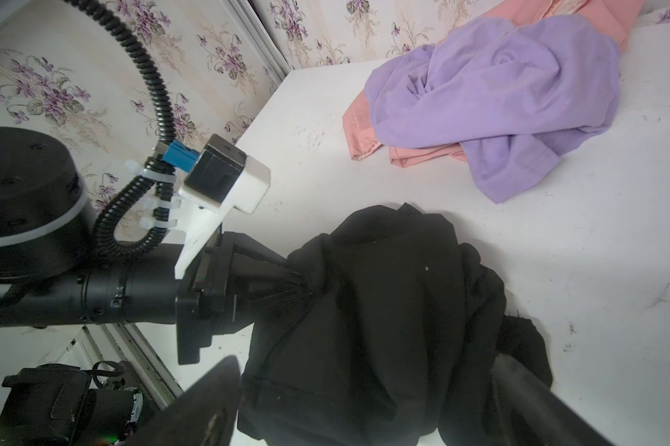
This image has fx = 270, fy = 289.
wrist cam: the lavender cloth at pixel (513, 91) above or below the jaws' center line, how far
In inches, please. up by 2.8
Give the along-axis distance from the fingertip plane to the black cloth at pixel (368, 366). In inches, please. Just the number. 3.4
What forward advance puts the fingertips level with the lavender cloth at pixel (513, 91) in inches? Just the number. 10.1
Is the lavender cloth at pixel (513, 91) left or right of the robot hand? right
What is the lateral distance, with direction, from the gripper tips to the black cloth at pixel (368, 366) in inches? right by 0.2
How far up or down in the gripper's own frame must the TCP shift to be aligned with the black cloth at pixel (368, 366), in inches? down by 4.7
